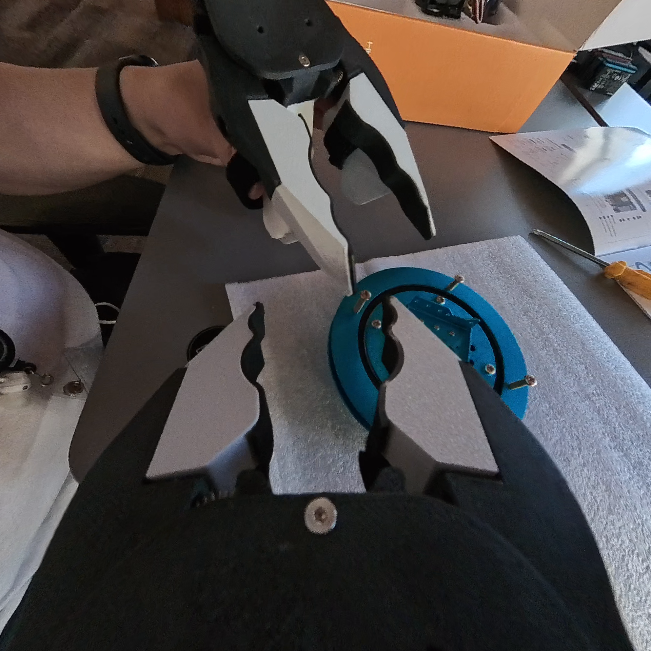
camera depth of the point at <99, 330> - 230 mm
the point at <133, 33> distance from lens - 1753 mm
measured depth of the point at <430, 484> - 64 mm
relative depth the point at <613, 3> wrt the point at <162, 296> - 87 mm
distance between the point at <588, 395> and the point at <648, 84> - 2093 mm
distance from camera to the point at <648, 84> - 1290 mm
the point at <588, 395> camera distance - 199 mm
